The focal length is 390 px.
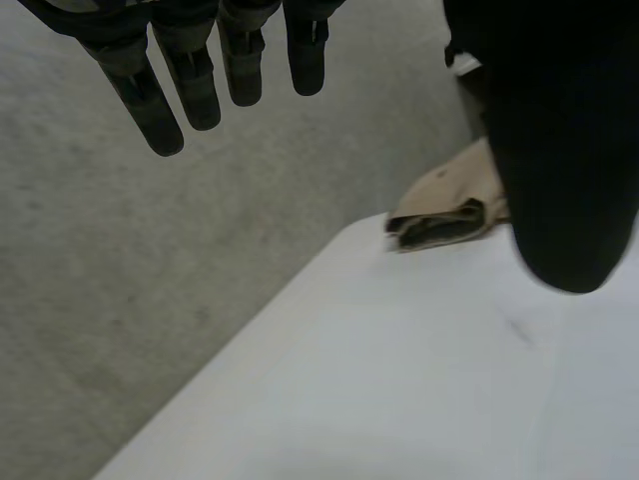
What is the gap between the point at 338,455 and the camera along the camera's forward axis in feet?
1.103

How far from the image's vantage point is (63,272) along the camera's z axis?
0.557 meters

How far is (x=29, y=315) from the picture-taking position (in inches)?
20.57

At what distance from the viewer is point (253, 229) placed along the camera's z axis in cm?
79.0

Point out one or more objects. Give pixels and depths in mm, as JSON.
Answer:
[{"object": "folded beige cloth", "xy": [444, 212], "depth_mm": 545}]

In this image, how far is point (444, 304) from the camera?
17.65 inches

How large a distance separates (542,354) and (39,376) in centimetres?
59.8

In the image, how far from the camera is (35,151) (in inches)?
22.00

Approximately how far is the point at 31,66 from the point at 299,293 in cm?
54.8

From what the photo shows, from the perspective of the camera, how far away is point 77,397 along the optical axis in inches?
21.38

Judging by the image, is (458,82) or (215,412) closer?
(215,412)

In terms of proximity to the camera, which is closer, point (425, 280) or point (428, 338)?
point (428, 338)

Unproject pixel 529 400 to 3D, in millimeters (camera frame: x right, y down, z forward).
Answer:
(154, 116, 287)

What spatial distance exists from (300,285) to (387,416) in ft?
1.447

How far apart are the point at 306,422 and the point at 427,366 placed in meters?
0.135

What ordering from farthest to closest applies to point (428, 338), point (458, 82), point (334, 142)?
1. point (458, 82)
2. point (334, 142)
3. point (428, 338)

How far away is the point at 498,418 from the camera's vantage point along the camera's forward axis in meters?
0.287

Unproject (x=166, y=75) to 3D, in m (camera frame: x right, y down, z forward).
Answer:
(-0.283, -0.308, 0.714)
